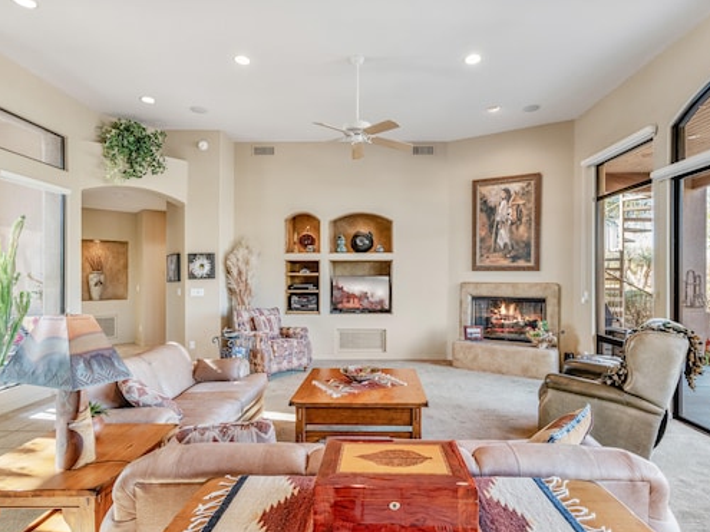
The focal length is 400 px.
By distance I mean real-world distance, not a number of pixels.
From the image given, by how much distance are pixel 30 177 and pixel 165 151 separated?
1.95 m

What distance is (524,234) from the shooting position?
5.92 metres

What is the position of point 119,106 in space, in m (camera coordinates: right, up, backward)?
(-3.02, 2.04, -5.30)

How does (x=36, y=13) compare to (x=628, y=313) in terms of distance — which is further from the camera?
(x=628, y=313)

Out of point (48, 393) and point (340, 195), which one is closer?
point (48, 393)

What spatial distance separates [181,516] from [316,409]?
1971 mm

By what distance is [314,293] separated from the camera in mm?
6741

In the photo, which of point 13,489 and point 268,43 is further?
point 268,43

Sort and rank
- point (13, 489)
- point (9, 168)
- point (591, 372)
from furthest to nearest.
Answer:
point (9, 168) > point (591, 372) > point (13, 489)

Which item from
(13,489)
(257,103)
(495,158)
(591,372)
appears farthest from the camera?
(495,158)

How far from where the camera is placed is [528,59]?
159 inches

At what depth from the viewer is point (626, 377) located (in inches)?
107

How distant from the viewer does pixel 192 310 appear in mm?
6059

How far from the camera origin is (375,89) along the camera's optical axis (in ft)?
15.6

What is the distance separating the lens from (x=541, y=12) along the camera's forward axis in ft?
10.8

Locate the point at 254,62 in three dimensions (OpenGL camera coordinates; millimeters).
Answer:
(-1015, 2069, -4173)

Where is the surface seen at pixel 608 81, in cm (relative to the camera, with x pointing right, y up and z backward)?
(284, 206, -446)

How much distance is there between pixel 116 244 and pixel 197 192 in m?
3.51

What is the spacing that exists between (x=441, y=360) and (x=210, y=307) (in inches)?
145

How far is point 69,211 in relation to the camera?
16.2 feet

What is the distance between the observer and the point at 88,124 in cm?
528

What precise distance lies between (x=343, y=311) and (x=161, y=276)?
4054 millimetres

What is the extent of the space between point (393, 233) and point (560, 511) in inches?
223
